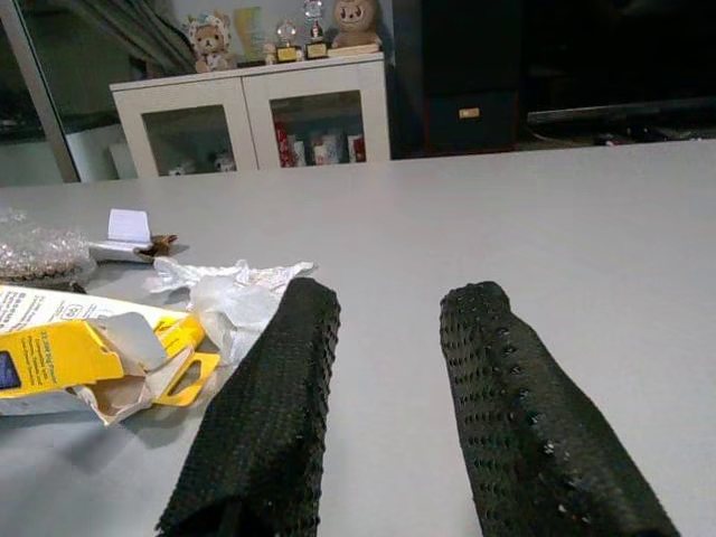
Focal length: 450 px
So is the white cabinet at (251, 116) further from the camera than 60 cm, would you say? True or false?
True
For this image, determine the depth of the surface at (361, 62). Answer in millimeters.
1103 mm
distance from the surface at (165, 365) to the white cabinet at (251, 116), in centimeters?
106.4 cm
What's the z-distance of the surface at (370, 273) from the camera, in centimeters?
38.6 cm
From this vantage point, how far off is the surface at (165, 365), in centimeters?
24.3 cm
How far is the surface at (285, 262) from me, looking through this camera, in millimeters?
428 mm
